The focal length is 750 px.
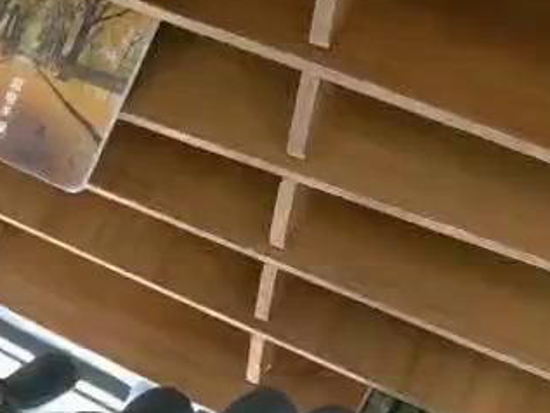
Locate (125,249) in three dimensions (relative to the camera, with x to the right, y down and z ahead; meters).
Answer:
(-0.042, 0.012, 0.208)

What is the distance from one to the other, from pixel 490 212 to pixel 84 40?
98 millimetres

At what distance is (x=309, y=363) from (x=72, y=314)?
0.248 ft

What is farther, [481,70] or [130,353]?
[130,353]

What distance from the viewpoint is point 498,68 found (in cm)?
14.6

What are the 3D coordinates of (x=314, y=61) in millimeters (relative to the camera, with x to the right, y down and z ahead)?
(7, -28, 146)

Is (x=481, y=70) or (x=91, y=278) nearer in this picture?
(x=481, y=70)

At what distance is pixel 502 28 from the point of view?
5.86 inches

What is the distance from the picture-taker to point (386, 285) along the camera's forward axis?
6.91 inches

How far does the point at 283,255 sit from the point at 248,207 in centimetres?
1.6

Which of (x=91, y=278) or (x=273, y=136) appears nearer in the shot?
(x=273, y=136)

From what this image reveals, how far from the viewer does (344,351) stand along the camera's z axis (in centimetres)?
19.3

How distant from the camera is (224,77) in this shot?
0.574ft

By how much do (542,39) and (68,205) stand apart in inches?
5.19

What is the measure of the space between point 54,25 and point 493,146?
0.339 ft

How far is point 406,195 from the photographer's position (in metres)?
0.157

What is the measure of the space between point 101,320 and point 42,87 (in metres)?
0.085

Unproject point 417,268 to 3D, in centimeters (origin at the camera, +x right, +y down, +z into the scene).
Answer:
(3.2, 1.4, 17.8)

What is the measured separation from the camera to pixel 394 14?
15.0cm

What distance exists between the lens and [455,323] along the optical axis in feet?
0.563

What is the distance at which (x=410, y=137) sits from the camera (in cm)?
16.3
